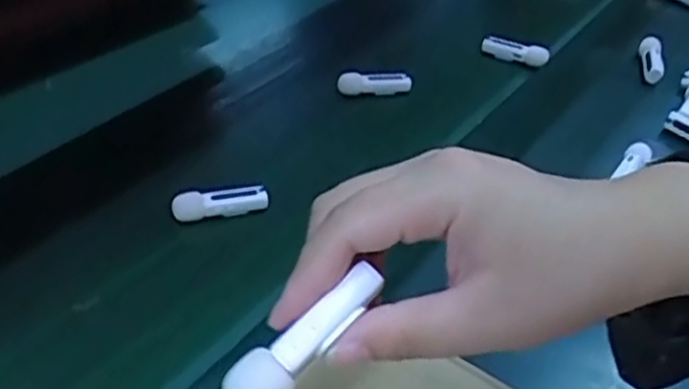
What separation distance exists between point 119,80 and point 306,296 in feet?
2.398

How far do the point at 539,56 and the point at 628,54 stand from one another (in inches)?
3.59

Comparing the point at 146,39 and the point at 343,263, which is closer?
the point at 343,263

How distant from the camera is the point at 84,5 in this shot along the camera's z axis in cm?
85.2

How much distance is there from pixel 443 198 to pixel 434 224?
10 mm

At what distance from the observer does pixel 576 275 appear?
0.241m

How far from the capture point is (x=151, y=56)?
2.908 feet

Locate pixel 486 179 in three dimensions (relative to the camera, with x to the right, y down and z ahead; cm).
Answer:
(4.7, -0.5, 23.6)

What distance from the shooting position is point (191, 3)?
84.0 cm

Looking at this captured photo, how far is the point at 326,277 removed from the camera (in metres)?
0.244

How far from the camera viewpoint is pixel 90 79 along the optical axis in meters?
0.899

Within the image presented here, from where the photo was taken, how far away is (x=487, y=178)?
0.775 feet

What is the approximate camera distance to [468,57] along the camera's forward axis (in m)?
0.742

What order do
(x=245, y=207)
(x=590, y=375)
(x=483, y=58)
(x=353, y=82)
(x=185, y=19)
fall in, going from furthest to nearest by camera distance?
(x=185, y=19)
(x=483, y=58)
(x=353, y=82)
(x=245, y=207)
(x=590, y=375)

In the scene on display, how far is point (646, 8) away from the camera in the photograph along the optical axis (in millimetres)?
814

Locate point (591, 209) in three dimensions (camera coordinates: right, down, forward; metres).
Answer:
(0.088, 0.005, 0.254)

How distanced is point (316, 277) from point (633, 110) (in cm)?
52.6

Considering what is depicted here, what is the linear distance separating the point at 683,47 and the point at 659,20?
0.171ft

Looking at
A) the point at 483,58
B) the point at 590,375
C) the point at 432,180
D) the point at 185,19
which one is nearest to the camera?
the point at 432,180

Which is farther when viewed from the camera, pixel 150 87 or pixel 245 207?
pixel 150 87

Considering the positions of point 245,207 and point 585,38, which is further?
point 585,38

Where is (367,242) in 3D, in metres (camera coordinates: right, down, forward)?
(0.008, 0.016, 0.240)

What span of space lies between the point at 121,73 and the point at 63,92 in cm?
7.5
